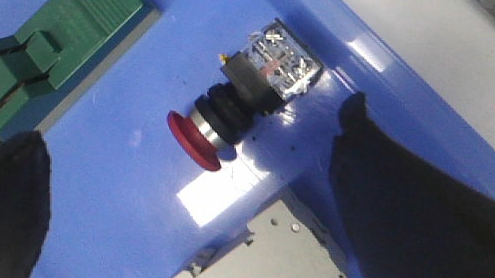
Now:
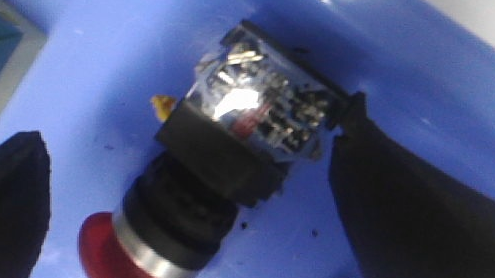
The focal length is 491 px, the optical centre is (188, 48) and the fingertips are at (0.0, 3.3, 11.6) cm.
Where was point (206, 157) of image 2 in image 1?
[245, 82]
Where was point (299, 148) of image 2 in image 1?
[292, 85]
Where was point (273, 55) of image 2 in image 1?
[288, 38]
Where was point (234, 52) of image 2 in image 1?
[269, 33]
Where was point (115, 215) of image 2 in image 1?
[189, 109]
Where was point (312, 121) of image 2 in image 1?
[301, 74]
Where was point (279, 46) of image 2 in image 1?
[292, 34]
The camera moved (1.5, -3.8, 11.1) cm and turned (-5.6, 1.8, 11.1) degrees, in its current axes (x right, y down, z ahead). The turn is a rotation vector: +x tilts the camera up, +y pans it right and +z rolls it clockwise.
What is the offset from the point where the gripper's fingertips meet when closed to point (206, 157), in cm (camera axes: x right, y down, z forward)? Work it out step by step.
Same point in image 1: (245, 82)
Lens distortion: small
With the camera's turn undone = (245, 82) rotated by (5.6, -1.8, -11.1) degrees = (230, 24)
Shift in y = 24 - 157 = -133 px
Pixels from centre = 24 - 48 = -24 px
Depth = (focal length * move down - pixels from centre * move ahead) / shift = (491 * (-3.8) - (-24) * 11.1) / (-133) = (-1865.8 - (-266.4)) / (-133) = -1599.4 / (-133) = 12.0 cm
Right of the camera = (x - centre x) * depth / focal length = (206 - 188) * 12.0 / 491 = 0.4 cm
Down from the camera = (y - centre y) * depth / focal length = (157 - 48) * 12.0 / 491 = 2.7 cm
Offset = (right, down, depth) - fingertips = (0.4, 2.7, 12.0) - (0.0, 3.3, 11.6) = (0.4, -0.6, 0.4) cm
Between the fingers? maybe
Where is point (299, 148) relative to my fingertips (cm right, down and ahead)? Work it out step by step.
Same point in image 1: (292, 85)
Lens distortion: small
With the camera's turn undone = (292, 85) rotated by (5.6, -1.8, -11.1) degrees = (277, 18)
Shift in y = 18 - 148 = -130 px
Pixels from centre = 18 - 48 = -30 px
Depth = (focal length * move down - pixels from centre * move ahead) / shift = (491 * (-3.8) - (-30) * 11.1) / (-130) = (-1865.8 - (-333)) / (-130) = -1532.8 / (-130) = 11.8 cm
Right of the camera = (x - centre x) * depth / focal length = (299 - 188) * 11.8 / 491 = 2.7 cm
Down from the camera = (y - centre y) * depth / focal length = (148 - 48) * 11.8 / 491 = 2.4 cm
Offset = (right, down, depth) - fingertips = (2.7, 2.4, 11.8) - (0.0, 3.3, 11.6) = (2.7, -0.9, 0.2) cm
Between the fingers? maybe
